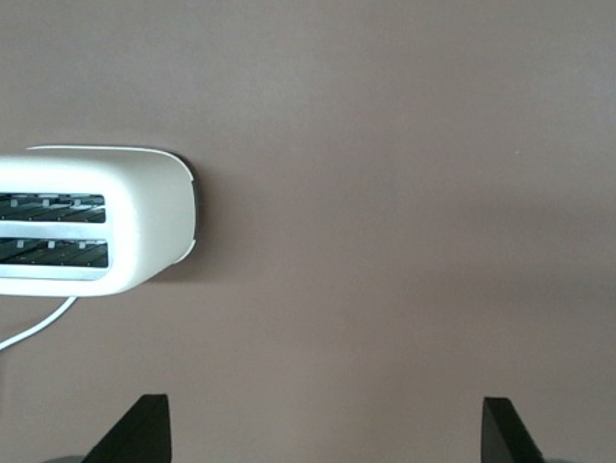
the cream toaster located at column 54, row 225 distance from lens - 20.4 inches
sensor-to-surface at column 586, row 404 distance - 24.9 inches
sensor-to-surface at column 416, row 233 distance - 24.4 inches
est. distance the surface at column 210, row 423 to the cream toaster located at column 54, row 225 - 13.0 inches
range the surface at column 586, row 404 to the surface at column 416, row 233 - 12.1 inches
